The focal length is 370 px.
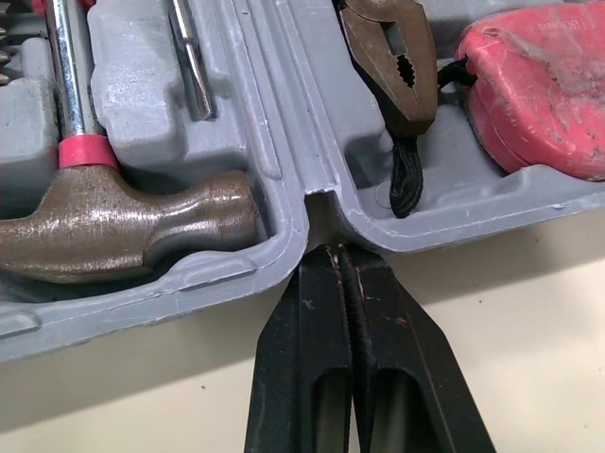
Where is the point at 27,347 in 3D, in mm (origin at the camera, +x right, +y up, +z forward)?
(-53, -23, 70)

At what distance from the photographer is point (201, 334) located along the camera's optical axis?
9.1 centimetres

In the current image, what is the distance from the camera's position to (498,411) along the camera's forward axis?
0.093 metres

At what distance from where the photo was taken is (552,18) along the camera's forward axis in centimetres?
11.5

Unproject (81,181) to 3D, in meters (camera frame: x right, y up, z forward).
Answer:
(-0.050, 0.010, 0.083)

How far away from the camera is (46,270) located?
7.5cm

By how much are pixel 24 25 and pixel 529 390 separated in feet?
0.537

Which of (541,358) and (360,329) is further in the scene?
(541,358)

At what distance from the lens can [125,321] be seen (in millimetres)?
73

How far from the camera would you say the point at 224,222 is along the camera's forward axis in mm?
83

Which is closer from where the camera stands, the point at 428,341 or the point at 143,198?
the point at 428,341

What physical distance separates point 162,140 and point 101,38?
0.034 m

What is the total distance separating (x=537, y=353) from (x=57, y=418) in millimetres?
120

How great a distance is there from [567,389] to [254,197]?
0.316 feet

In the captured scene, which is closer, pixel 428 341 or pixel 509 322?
pixel 428 341

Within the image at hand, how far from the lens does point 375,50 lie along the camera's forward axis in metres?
0.105

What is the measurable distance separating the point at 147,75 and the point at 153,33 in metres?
0.014

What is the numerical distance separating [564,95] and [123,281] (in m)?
0.123

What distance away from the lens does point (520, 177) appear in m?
0.099

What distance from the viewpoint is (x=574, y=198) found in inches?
3.81

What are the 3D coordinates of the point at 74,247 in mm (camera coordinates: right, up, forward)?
(-48, -4, 77)
